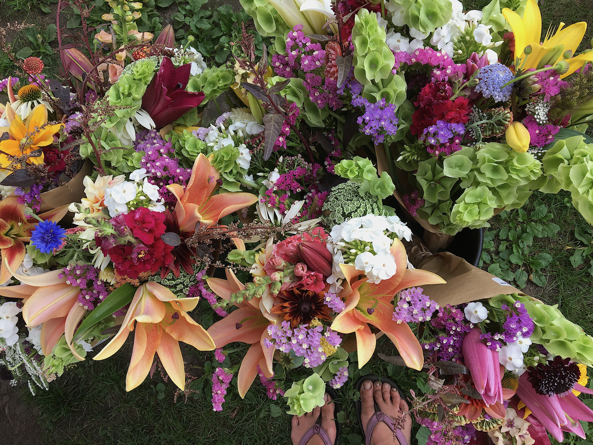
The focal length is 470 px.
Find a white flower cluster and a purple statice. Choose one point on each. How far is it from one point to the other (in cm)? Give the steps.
White flower cluster: pixel (374, 246), depth ~ 57.1 cm
Purple statice: pixel (303, 342), depth ~ 59.4 cm
Difference in the image plane ~ 14.9 cm
Depth difference = 59.4 - 57.1 = 2.3 cm
Total distance = sqrt(difference in the image plane**2 + depth difference**2) = sqrt(14.9**2 + 2.3**2) = 15.1 cm
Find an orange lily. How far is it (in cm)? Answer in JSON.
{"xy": [381, 309], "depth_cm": 63.7}
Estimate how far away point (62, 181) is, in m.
0.721
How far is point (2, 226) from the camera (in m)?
0.693
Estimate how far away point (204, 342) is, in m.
0.639
